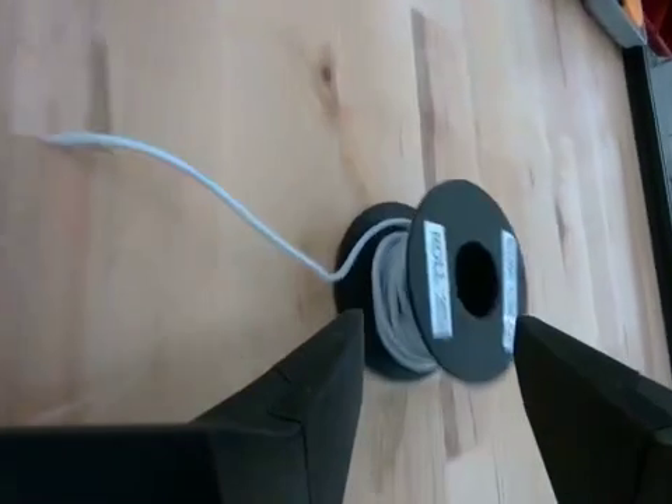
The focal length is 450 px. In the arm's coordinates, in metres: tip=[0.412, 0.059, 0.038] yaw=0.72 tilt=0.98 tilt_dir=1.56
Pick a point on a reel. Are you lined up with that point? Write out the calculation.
Reel: at (466, 297)
Going straight down, the gripper lands at: (325, 346)
Error right in the image ≈ 0.039 m
Error up in the image ≈ 0.017 m
Image right, in the arm's axes = (cos(yaw), sin(yaw)) = (cos(0.72), sin(0.72)) = (0.752, 0.659)
Image up, in the arm's axes = (-sin(yaw), cos(yaw)) = (-0.659, 0.752)
Move = error right * image right + error up * image up = 0.039 * (0.752, 0.659) + 0.017 * (-0.659, 0.752) = (0.018, 0.038) m
New position = tip + move = (0.412, 0.059) + (0.018, 0.038) = (0.430, 0.097) m
Length of the move = sqrt(0.018^2 + 0.038^2) = 0.042 m
Lined up (within 0.02 m)? 0.042 >= 0.02, so no
